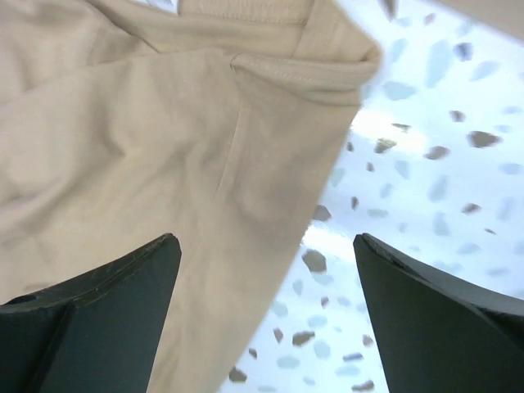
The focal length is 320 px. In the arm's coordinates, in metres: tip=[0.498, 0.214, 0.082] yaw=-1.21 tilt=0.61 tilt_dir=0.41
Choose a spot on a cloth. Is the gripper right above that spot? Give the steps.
Cloth: pixel (195, 124)
Going straight down, the gripper lands at: (270, 197)
Error right in the image ~ -0.049 m
Error up in the image ~ 0.049 m
Image right, in the arm's axes = (cos(yaw), sin(yaw)) = (cos(-1.21), sin(-1.21)) = (0.353, -0.936)
Image up, in the arm's axes = (-sin(yaw), cos(yaw)) = (0.936, 0.353)
Move = error right * image right + error up * image up = -0.049 * (0.353, -0.936) + 0.049 * (0.936, 0.353) = (0.029, 0.063) m
Target = tip + move = (0.498, 0.214) + (0.029, 0.063) = (0.527, 0.277) m
Length of the move = sqrt(0.029**2 + 0.063**2) = 0.069 m
Lined up (within 0.02 m)? 0.069 >= 0.02, so no
